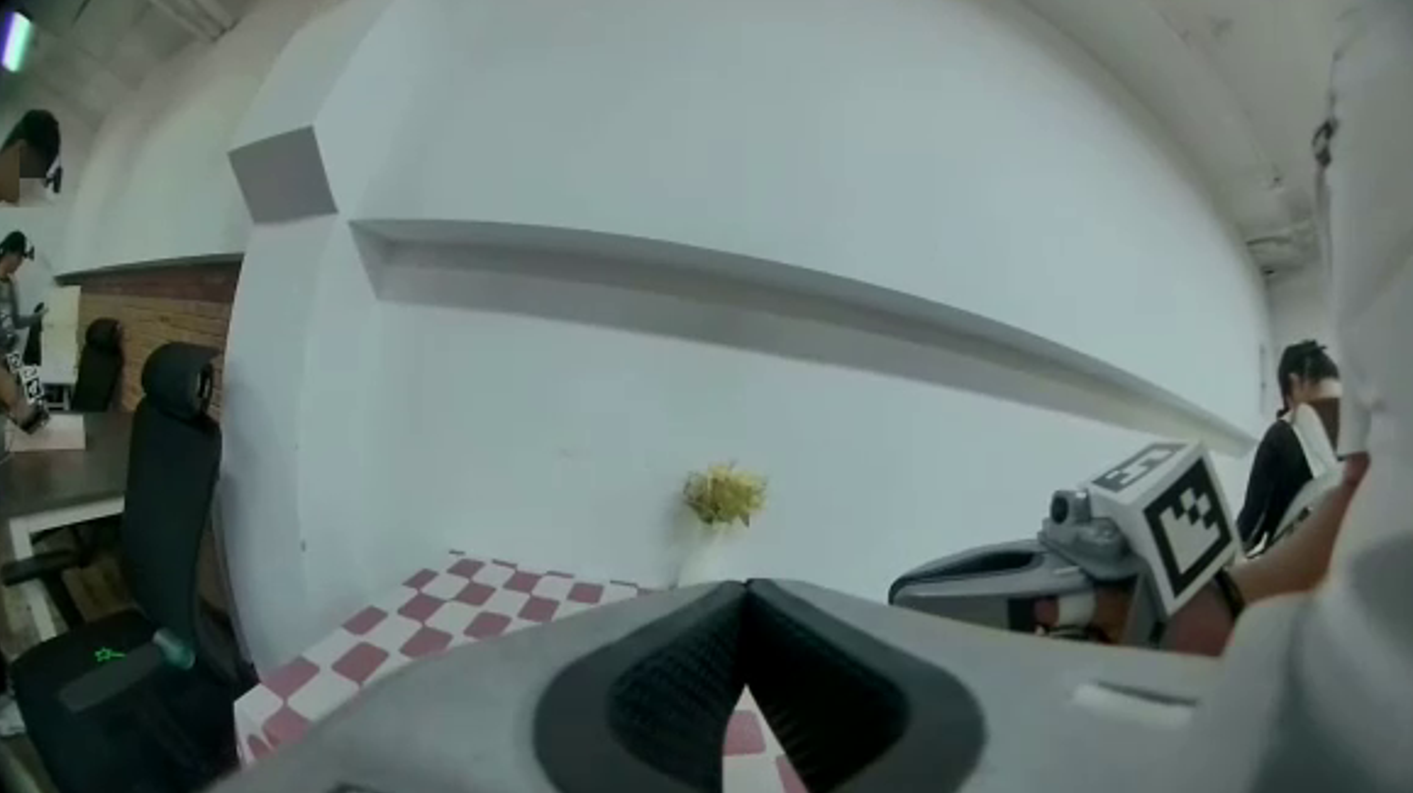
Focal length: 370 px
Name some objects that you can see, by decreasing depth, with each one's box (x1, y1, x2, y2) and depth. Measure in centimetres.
1. white vase: [676, 522, 727, 588], 72.1 cm
2. yellow flower bouquet: [683, 464, 766, 527], 70.3 cm

